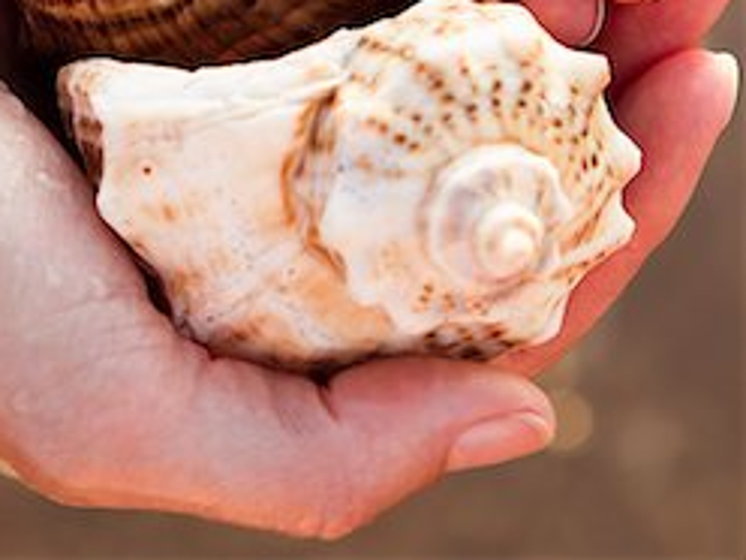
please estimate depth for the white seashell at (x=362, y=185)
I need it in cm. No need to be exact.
42

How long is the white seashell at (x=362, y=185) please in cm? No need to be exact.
8

